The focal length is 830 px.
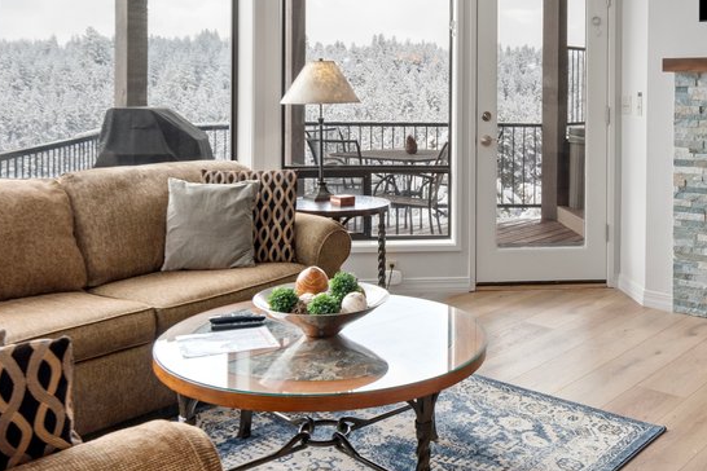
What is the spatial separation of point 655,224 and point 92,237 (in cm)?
308

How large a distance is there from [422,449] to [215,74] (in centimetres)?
306

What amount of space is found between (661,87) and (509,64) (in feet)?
3.09

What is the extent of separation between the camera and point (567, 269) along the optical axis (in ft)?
17.4

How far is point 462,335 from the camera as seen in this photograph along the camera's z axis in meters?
2.61

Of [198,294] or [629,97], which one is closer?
[198,294]

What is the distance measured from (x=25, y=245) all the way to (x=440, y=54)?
2765mm

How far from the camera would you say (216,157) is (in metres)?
4.91

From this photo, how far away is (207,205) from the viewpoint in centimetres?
385

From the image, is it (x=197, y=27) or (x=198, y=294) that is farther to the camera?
(x=197, y=27)

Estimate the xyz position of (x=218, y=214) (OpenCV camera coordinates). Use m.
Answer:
(-0.60, -0.11, 3.84)

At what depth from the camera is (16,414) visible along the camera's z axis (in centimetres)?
137

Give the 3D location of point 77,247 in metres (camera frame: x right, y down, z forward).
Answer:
(-1.14, 0.04, 3.59)

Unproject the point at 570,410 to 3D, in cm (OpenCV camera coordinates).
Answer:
(85, 67, 325)

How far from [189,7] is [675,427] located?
3284 millimetres

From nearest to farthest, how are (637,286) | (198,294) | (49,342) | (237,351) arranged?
(49,342) < (237,351) < (198,294) < (637,286)

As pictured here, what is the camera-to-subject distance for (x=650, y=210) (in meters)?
4.78

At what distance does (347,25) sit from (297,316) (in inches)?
119

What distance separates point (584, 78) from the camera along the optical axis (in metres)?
5.10

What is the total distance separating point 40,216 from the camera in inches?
137

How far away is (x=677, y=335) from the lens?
426 cm

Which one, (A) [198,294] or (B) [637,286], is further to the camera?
(B) [637,286]

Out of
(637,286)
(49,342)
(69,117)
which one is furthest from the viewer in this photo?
(637,286)
